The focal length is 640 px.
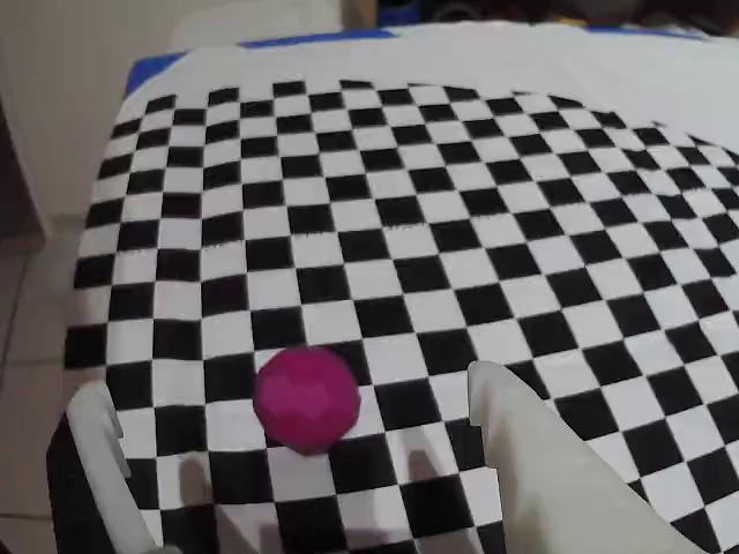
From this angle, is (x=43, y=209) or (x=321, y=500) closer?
(x=321, y=500)

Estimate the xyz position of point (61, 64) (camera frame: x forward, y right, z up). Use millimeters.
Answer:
(1006, -706, 416)

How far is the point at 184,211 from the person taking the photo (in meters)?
0.279

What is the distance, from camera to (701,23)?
115.9cm

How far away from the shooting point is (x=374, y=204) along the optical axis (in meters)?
0.291

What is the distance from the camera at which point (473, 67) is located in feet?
1.289

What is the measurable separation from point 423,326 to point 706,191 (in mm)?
186

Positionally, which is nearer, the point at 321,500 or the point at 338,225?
the point at 321,500

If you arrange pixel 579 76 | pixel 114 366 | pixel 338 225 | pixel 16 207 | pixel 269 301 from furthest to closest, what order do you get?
pixel 16 207 > pixel 579 76 > pixel 338 225 > pixel 269 301 > pixel 114 366

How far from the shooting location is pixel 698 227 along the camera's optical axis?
0.957ft

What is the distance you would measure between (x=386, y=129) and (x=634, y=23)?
1.081m

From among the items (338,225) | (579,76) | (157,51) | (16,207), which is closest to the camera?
(338,225)

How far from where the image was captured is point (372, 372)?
0.226 metres

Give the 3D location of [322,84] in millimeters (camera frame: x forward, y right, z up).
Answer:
(368, -56, 114)

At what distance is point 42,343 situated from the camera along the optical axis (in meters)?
1.090

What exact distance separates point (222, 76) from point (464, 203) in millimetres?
191

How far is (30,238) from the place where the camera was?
129.8 centimetres

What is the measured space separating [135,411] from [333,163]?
0.162 m

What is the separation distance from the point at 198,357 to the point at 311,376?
61 millimetres

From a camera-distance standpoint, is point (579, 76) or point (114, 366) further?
point (579, 76)

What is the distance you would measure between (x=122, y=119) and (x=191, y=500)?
0.251 metres

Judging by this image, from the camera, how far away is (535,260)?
10.69 inches

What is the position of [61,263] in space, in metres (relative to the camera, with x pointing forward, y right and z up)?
(1.247, -0.814, 0.019)
